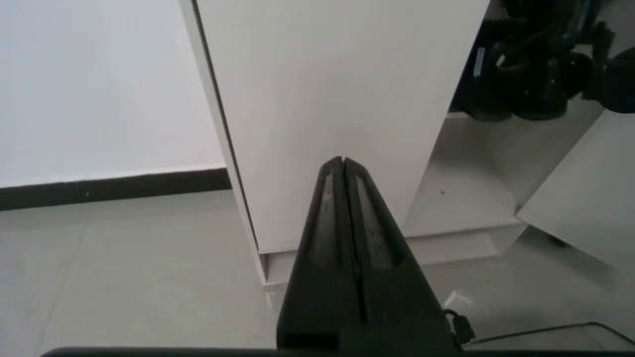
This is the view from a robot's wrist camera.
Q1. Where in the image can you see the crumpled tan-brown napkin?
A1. Not found.

Q2. Where in the image can you see the closed door?
A2. <327, 89>

